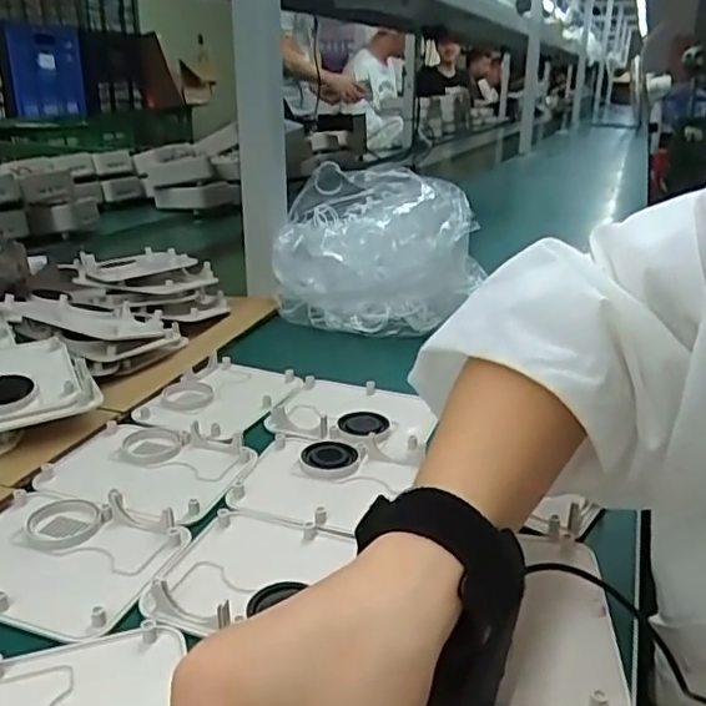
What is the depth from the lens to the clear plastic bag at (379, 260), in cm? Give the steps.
Opposite edges: (272, 269), (484, 269)
Physical span across the view ~ 24.2 cm
Apparent span = 484 - 272 = 212 px
Focal length ~ 700 px
Depth = focal length * physical span / apparent span = 700 * 24.2 / 212 = 79.9 cm
